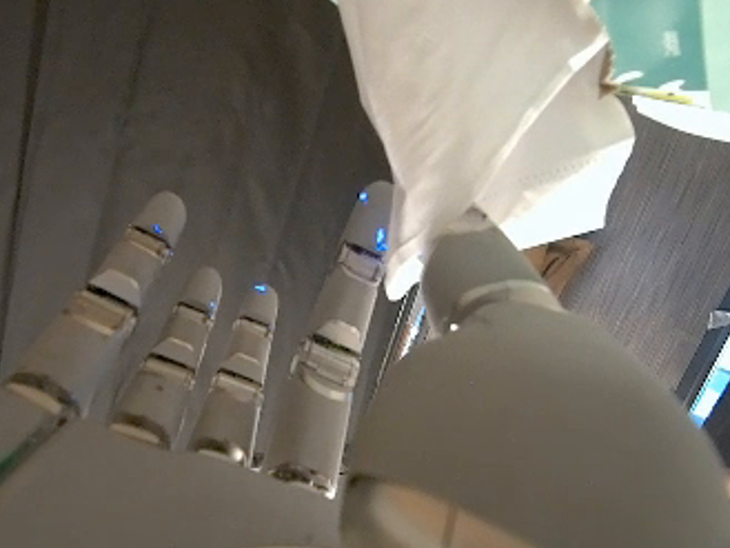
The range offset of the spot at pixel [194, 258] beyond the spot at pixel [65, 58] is 17.8 centimetres.
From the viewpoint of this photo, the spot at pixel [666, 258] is 200.0 centimetres away.
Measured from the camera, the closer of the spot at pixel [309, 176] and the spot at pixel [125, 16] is the spot at pixel [125, 16].
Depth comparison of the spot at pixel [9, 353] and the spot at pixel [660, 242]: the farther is the spot at pixel [660, 242].
